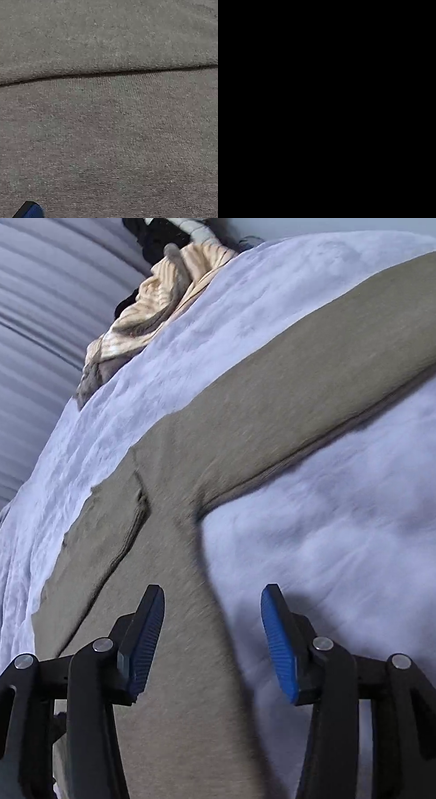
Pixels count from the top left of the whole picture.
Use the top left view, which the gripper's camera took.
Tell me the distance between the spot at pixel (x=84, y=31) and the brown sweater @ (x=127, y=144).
Best guess: 4.5 in.

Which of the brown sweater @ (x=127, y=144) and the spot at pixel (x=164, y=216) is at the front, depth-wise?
That's the spot at pixel (x=164, y=216).

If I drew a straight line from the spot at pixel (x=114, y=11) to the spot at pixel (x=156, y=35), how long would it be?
About 2.1 in, straight-line.

